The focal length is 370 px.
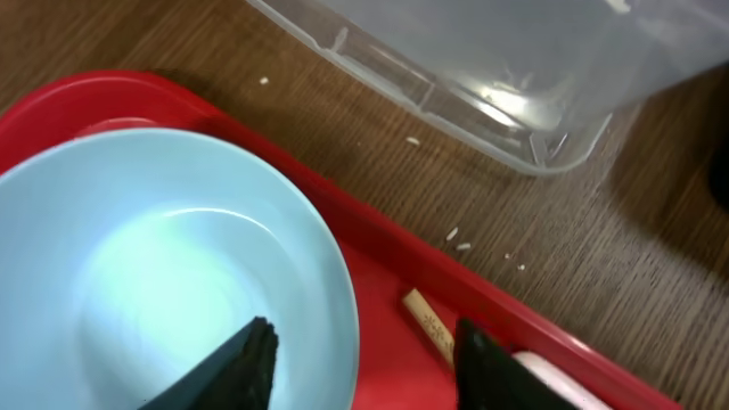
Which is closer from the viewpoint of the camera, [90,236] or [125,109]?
[90,236]

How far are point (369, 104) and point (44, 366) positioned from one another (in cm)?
15.3

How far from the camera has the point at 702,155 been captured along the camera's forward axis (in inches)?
6.75

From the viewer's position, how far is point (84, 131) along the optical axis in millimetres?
155

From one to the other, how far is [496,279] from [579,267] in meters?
0.038

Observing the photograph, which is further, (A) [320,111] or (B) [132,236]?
(A) [320,111]

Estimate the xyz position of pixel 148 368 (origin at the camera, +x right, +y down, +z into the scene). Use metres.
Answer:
(-0.082, 0.062, 0.139)

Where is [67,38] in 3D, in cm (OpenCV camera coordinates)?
(-13.4, -7.6, 16.5)

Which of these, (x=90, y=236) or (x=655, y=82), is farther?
(x=655, y=82)

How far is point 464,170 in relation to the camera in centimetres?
16.3

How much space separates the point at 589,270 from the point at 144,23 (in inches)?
8.99

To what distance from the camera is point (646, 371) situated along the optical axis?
0.153 meters

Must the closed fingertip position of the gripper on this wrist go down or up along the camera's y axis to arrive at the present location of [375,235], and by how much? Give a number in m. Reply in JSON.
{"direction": "up", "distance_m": 0.022}

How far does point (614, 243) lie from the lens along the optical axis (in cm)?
16.2

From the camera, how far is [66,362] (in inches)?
4.93

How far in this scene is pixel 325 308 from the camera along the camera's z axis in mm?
121

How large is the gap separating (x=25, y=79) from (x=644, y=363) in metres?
0.293

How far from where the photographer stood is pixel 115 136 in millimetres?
109

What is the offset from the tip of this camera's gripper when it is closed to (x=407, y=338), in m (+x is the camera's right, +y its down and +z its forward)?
(0.018, 0.020, 0.053)

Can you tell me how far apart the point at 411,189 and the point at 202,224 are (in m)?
0.087

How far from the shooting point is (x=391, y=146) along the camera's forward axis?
164mm

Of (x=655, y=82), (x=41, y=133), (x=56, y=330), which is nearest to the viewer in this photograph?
(x=56, y=330)

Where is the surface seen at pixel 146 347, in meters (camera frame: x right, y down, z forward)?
(-0.084, 0.054, 0.140)

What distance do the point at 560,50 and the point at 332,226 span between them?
134mm

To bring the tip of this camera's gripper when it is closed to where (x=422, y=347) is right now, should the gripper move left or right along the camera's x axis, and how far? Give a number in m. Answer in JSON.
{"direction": "right", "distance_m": 0.024}

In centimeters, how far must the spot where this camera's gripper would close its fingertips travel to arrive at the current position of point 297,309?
4.6

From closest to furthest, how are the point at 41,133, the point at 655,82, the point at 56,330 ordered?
the point at 56,330 → the point at 41,133 → the point at 655,82
